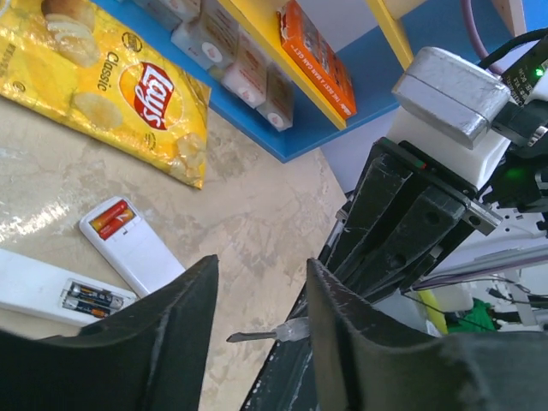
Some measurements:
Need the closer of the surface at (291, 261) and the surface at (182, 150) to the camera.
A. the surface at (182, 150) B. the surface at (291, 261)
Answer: A.
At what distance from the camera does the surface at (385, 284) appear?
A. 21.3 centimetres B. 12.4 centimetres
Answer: A.
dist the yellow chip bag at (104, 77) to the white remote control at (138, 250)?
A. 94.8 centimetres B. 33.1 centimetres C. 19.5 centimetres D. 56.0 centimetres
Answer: C.
